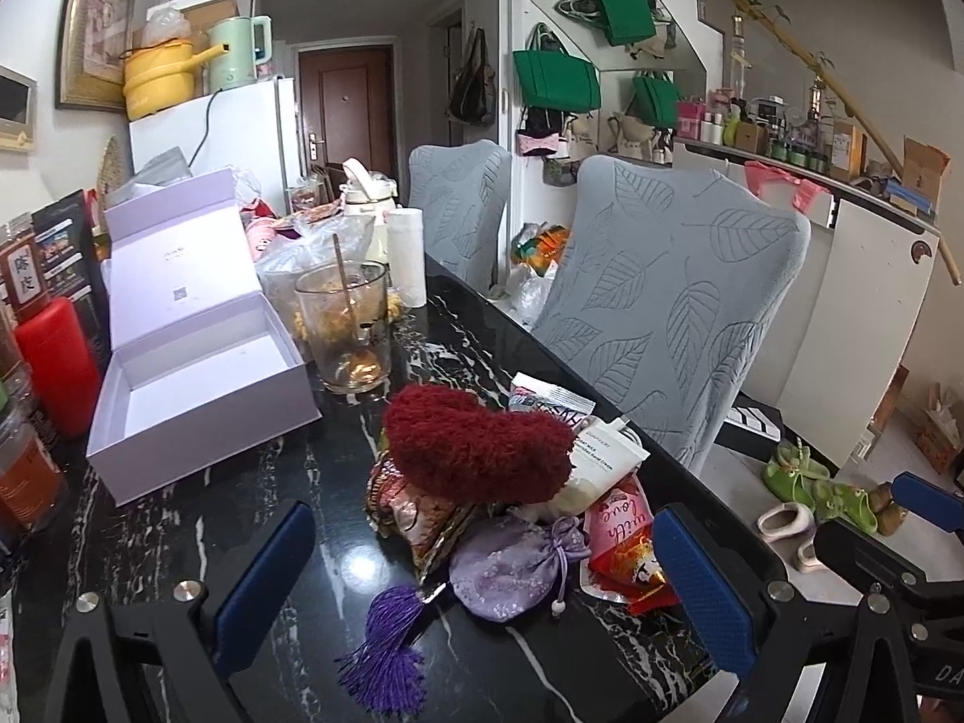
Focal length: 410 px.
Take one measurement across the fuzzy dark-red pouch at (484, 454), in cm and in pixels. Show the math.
Real size ~ 10.0 cm
Endpoints: (385, 434), (570, 473)
Size in the image = sqrt((570 - 385)**2 + (473 - 434)**2) = 189 px
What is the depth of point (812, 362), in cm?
113.9
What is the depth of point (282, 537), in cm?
8.6
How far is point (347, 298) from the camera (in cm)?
31.9
